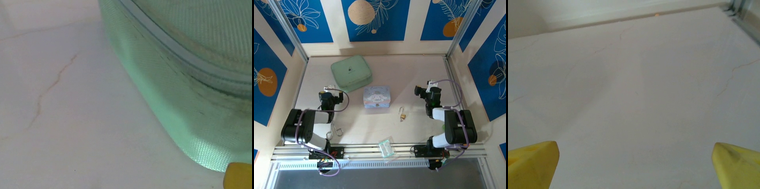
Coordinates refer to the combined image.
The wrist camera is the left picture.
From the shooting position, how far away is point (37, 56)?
0.824ft

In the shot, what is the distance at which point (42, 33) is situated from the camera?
28.0cm

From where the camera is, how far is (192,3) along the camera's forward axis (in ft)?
0.398

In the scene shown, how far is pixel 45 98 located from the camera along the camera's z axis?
0.211 metres

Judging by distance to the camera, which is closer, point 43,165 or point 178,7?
point 178,7

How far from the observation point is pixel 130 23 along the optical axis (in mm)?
142

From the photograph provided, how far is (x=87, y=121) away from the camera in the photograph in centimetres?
19.0

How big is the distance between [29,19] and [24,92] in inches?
5.50

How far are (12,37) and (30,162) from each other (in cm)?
18.4

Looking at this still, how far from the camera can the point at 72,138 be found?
0.181 meters

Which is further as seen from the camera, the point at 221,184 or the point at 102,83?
the point at 102,83

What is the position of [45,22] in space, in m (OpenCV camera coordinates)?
(-0.109, -0.097, 0.295)

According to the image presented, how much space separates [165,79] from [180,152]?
0.064m

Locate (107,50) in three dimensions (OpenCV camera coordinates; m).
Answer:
(-0.020, -0.047, 0.243)

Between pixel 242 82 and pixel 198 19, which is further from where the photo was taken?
pixel 198 19

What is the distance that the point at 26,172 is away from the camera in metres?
0.166

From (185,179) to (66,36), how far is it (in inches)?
8.05
